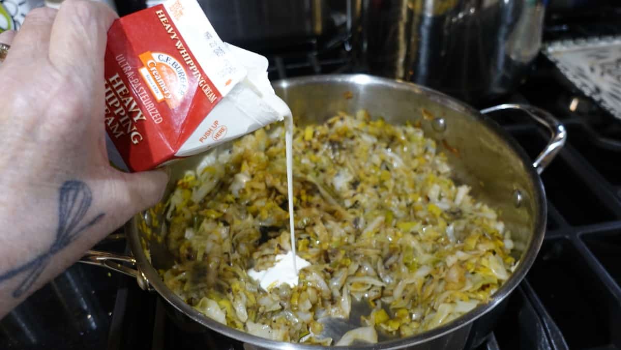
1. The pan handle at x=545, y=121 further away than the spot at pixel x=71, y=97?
Yes
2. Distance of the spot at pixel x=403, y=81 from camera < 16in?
No
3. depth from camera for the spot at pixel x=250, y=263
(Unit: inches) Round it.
22in
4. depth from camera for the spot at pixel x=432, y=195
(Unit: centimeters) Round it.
62cm
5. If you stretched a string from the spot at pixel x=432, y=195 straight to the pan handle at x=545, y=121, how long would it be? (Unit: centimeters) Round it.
11cm
